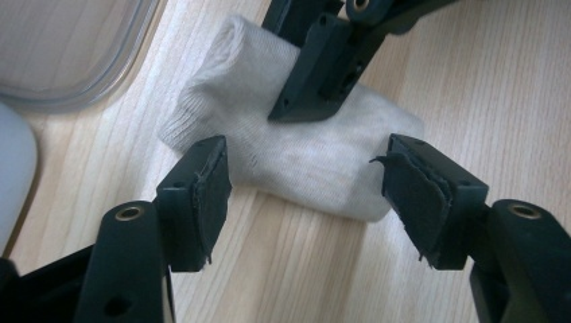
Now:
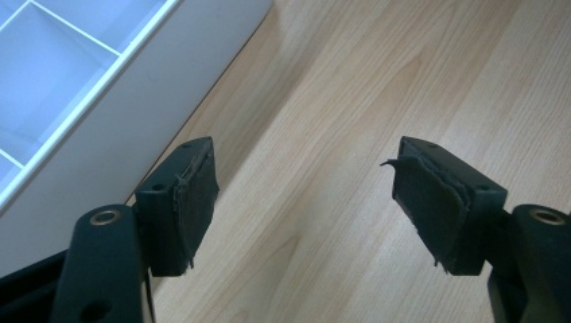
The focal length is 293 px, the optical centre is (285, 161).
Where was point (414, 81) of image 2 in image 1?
[284, 221]
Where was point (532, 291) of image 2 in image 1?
on the gripper
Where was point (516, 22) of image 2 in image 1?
[413, 75]
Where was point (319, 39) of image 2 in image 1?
[130, 191]
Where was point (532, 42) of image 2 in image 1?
[443, 102]
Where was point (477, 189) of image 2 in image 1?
on the gripper
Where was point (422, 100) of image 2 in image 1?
[303, 250]
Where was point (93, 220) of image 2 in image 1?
on the gripper
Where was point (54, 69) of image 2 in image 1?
out of view
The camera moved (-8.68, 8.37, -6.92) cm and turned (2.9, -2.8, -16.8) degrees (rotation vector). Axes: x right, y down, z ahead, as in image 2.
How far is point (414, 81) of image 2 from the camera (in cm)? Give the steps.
In image 1: (284, 221)
Lens distortion: small
With the camera's turn undone = (284, 221) rotated by (-2.9, 2.8, 16.8) degrees = (279, 236)
Disparity in y = 236 - 81 = 155 px
Pixels from centre = 236 - 161 = 75 px
Depth = (focal length · move down - pixels from centre · move ahead) / disparity = (293 · 8.37 - 75 · (-6.92)) / 155 = (2452.41 - (-519)) / 155 = 2971.41 / 155 = 19.2 cm
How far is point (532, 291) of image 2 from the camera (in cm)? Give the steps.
In image 1: it moves with the camera, so can't triangulate
Depth ≈ 5.3 cm
